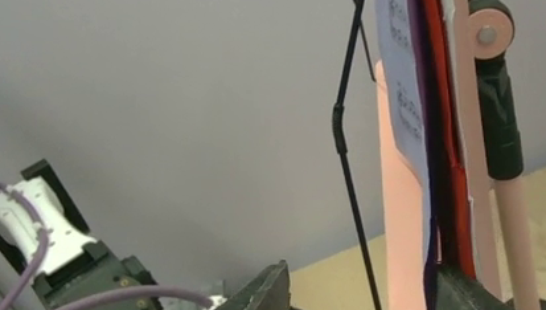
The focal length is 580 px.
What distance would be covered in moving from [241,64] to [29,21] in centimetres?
27.1

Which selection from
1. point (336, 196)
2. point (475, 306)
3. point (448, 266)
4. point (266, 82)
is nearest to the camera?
point (475, 306)

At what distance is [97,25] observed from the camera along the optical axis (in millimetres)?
791

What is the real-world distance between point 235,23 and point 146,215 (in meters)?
0.34

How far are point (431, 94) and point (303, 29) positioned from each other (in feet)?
2.36

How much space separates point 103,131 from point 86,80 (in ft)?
0.26

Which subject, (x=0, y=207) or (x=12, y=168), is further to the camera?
(x=12, y=168)

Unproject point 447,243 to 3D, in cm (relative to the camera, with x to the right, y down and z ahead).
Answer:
(4.2, 2.1, 13.6)

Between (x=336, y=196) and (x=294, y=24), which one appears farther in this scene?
(x=336, y=196)

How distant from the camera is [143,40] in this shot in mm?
807

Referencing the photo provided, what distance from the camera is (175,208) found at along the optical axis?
93.8 centimetres

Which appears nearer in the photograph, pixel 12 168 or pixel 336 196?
pixel 12 168

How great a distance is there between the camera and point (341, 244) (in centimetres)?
101.3

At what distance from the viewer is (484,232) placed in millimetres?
137

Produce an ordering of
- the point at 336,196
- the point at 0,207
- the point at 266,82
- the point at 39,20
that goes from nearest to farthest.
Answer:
the point at 0,207 < the point at 39,20 < the point at 266,82 < the point at 336,196

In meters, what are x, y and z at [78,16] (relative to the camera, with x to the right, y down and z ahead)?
(-0.247, -0.179, 0.784)

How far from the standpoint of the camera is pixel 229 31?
0.81m

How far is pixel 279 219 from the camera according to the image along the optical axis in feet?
3.19

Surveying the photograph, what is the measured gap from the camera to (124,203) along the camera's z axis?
92.4 centimetres

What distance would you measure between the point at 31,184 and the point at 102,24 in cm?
23.9

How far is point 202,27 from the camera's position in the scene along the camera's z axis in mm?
806

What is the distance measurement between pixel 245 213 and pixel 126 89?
274mm

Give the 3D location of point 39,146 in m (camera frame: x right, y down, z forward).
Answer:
(-0.321, -0.013, 0.864)
